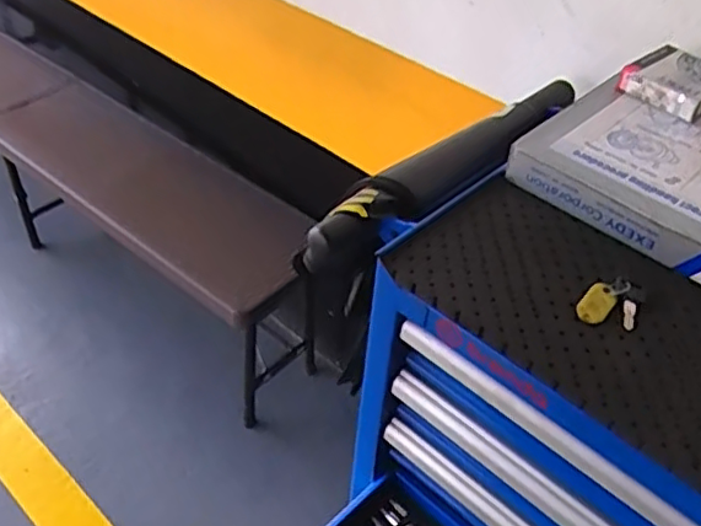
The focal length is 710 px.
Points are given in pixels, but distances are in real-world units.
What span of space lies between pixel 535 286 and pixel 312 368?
112.7 cm

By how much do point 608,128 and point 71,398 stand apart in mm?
1340

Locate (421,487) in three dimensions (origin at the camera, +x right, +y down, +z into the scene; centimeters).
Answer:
(7.7, 24.3, 77.4)

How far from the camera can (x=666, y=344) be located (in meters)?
0.546

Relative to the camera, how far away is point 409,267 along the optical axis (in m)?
0.587

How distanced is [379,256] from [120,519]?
1.130 meters

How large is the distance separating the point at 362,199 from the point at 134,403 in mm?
1122

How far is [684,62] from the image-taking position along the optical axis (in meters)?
0.736

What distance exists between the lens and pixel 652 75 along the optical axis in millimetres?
715

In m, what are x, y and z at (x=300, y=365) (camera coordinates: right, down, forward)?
(-0.115, 0.233, 1.616)

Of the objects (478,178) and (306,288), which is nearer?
(478,178)

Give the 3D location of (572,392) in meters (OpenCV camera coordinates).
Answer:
(0.157, 0.092, 0.507)

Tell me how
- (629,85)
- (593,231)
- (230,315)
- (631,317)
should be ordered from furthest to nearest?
1. (230,315)
2. (629,85)
3. (593,231)
4. (631,317)

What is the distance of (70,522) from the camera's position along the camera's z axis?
1.402 metres

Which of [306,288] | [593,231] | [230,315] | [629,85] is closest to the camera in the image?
[593,231]

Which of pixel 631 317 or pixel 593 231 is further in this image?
pixel 593 231

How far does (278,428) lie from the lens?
5.235 ft

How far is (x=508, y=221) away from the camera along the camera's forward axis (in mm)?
638

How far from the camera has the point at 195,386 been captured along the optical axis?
166.7 cm

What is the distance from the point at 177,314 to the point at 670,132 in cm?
135.9

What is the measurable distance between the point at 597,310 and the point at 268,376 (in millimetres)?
1091

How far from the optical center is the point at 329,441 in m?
1.572

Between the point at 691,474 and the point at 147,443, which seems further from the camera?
the point at 147,443
